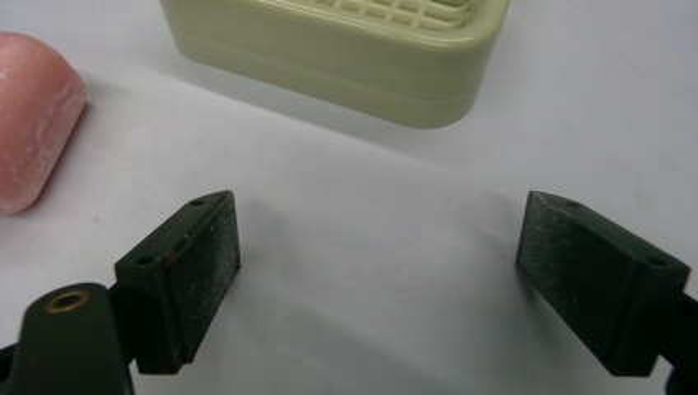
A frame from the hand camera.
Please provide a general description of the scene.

Two dark gripper fingers are held open above a plain white surface, with nothing between them. A pale green, rounded container with a grid-like interior is partly visible at the top, and a pink object that looks like a bar of soap is partly visible at the left.

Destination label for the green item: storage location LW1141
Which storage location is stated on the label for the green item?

The stated storage location is LW1141.

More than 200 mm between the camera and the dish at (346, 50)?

No

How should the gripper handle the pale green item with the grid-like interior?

It should grip the item by its outer walls with steady, moderate pressure and keep it level while lifting.

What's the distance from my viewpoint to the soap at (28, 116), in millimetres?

101 mm

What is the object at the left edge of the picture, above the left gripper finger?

It appears to be a bar of pink soap, only part of which is in view.

